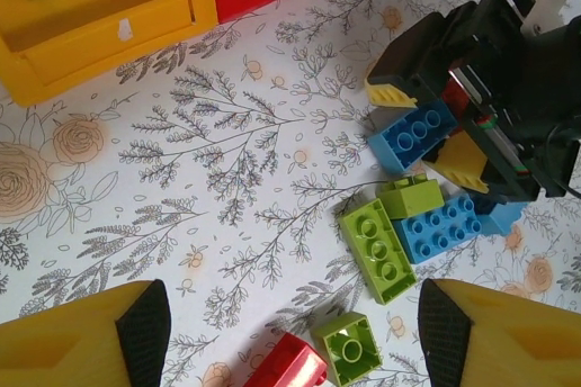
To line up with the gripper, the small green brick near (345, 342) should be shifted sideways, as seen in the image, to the left.
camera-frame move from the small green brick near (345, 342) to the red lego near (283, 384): 3.7 cm left, 1.0 cm down and 2.8 cm back
